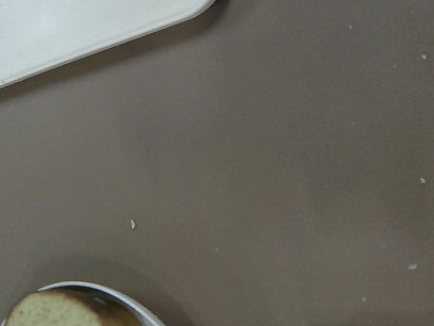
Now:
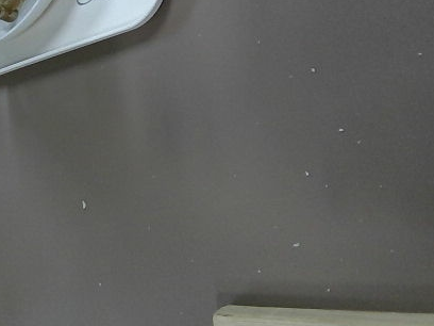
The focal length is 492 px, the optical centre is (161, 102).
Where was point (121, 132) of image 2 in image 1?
[177, 139]
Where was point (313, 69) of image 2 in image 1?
[423, 56]
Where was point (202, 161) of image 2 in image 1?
[282, 170]
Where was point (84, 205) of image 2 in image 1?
[133, 224]
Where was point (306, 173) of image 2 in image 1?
[422, 180]
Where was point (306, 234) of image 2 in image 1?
[425, 254]
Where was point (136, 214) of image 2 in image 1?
[199, 234]
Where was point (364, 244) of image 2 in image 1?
out of view
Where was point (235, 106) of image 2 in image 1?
[323, 103]
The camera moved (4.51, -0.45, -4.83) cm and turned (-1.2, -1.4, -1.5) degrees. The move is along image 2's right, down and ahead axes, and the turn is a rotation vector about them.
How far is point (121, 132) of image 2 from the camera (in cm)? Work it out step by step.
In image 1: (177, 139)
Lens distortion: small
Corrected for the turn = (177, 139) rotated by (1.2, 1.4, 1.5) degrees = (188, 129)
Disparity in x = 188 - 121 = 67 px
Pixels from centre = 188 - 161 = 27 px
Depth = (focal length * move right - pixels from centre * move ahead) / disparity = (492 * 4.51 - 27 * (-4.83)) / 67 = (2218.92 - (-130.41)) / 67 = 2349.33 / 67 = 35.1 cm
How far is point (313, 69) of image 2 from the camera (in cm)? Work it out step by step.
In image 1: (423, 56)
Lens distortion: small
Corrected for the turn = (423, 56) rotated by (1.2, 1.4, 1.5) degrees = (440, 52)
Disparity in x = 440 - 313 = 127 px
Pixels from centre = 440 - 161 = 279 px
Depth = (focal length * move right - pixels from centre * move ahead) / disparity = (492 * 4.51 - 279 * (-4.83)) / 127 = (2218.92 - (-1347.57)) / 127 = 3566.49 / 127 = 28.1 cm
